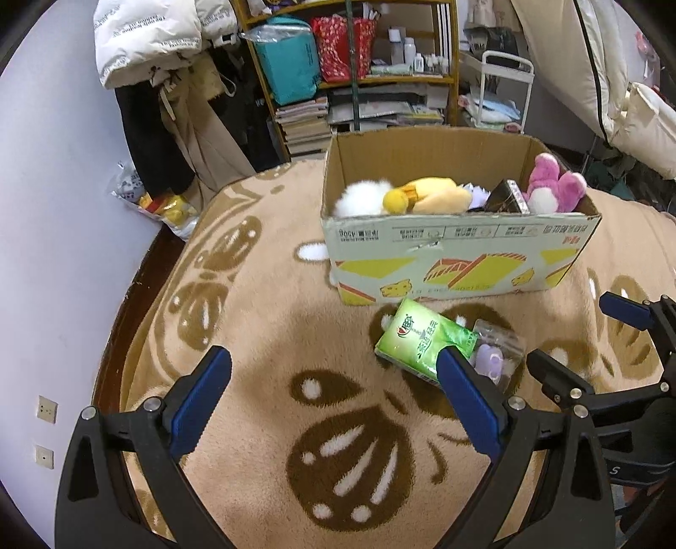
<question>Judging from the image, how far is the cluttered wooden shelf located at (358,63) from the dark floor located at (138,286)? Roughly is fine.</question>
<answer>1210 millimetres</answer>
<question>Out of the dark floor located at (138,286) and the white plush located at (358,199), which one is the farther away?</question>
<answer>the dark floor</answer>
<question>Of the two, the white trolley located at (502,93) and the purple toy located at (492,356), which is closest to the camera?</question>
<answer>the purple toy</answer>
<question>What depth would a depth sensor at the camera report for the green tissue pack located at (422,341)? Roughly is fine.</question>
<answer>193 millimetres</answer>
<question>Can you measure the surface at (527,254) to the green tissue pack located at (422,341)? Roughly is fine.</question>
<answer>117 millimetres</answer>
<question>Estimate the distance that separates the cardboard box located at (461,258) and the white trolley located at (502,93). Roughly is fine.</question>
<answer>1066 millimetres</answer>
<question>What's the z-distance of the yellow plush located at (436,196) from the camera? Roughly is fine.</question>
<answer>204 millimetres</answer>
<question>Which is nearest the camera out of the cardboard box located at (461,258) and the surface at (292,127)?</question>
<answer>the cardboard box located at (461,258)</answer>
